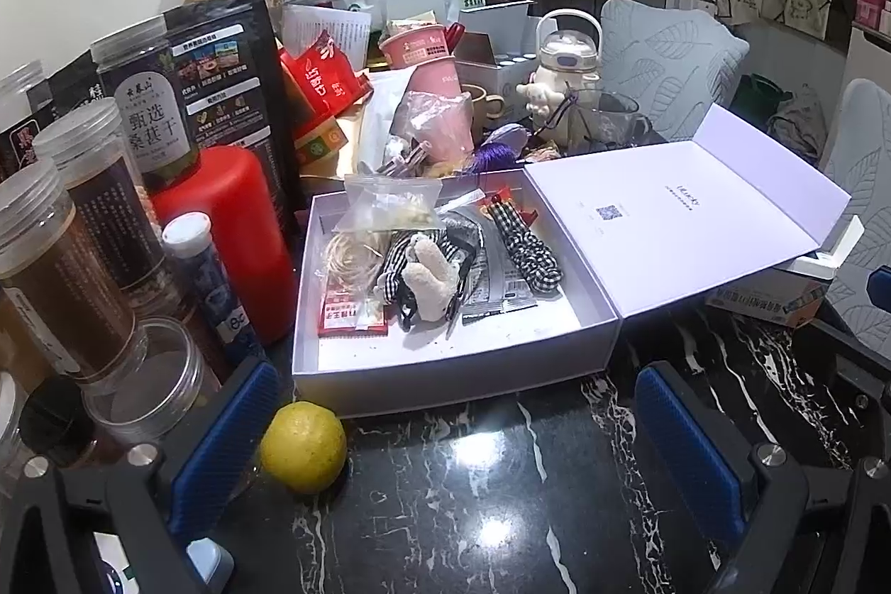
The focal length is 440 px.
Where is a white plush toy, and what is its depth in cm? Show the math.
Position in the image: (433, 279)
Opposite edges: (418, 315), (439, 249)
Span in pixels = sqrt((439 - 418)^2 + (315 - 249)^2) = 69 px
True span ≈ 5.5 cm
Depth = focal length * true span / span in pixels = 440 * 5.5 / 69 = 35.1 cm
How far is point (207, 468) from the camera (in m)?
0.068
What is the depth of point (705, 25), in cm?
62.9
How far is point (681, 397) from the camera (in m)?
0.086
